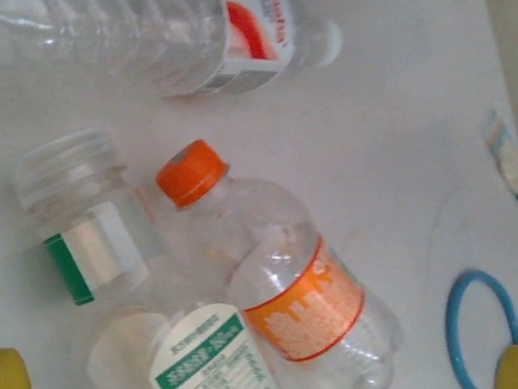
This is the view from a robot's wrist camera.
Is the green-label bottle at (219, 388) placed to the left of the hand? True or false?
True.
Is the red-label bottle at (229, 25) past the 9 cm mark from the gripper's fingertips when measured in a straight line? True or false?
True.
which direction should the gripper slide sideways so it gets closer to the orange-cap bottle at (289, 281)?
Right.
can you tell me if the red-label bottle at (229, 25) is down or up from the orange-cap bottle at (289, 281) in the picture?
Up.
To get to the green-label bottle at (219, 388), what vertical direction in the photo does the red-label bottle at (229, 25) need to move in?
Down.
